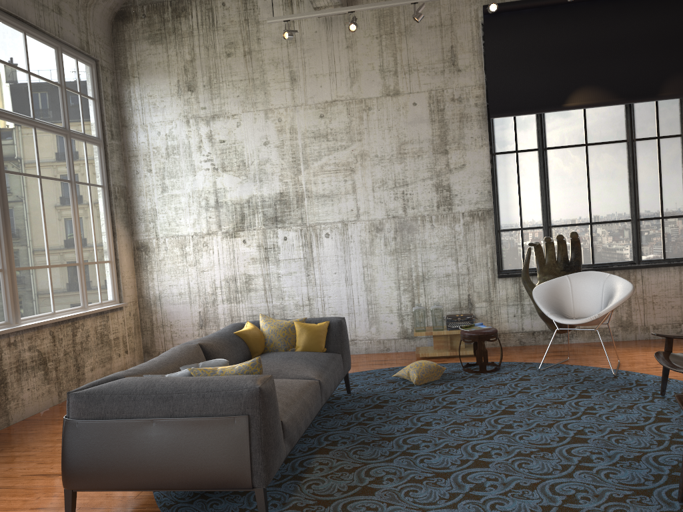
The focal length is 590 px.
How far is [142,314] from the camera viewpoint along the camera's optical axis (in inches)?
344

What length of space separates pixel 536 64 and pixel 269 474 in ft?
21.5

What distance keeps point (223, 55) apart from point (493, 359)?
218 inches

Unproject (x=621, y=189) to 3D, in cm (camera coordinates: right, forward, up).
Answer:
(367, 776, 113)

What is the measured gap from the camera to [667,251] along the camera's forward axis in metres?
7.72

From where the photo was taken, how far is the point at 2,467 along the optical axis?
472 centimetres

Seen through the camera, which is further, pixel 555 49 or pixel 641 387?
pixel 555 49

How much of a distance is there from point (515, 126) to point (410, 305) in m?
2.78

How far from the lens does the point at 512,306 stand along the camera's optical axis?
313 inches

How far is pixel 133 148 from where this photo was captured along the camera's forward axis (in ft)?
28.2

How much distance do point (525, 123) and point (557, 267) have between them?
1997 millimetres

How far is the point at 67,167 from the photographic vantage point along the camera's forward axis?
24.1 feet

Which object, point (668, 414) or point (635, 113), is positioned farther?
point (635, 113)

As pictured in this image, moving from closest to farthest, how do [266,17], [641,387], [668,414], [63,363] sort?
[668,414], [641,387], [63,363], [266,17]

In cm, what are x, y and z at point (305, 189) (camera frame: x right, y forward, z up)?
(-51, 826, 120)

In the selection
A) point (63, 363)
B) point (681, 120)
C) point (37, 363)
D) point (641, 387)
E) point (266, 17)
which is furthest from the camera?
point (266, 17)

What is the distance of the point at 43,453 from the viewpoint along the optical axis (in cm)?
501

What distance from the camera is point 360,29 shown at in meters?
8.01

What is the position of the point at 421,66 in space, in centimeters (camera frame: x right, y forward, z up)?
(107, 792, 280)

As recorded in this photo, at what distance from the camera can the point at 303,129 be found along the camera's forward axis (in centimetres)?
821

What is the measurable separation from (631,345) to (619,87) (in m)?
3.29

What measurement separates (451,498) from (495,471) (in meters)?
0.49

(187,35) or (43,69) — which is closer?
(43,69)
